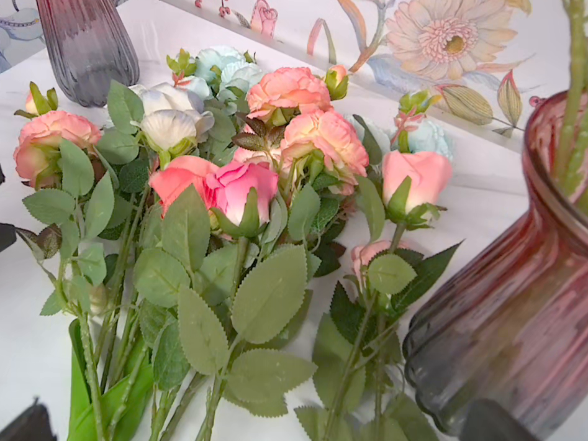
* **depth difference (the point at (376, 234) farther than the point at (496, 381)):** 93 millimeters
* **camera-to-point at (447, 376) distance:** 275 millimeters
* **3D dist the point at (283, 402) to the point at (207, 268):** 110 millimeters
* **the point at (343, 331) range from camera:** 331 millimeters
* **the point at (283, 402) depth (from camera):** 318 millimeters
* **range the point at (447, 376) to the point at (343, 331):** 82 millimeters
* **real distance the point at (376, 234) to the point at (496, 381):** 126 millimeters
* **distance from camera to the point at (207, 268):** 321 millimeters
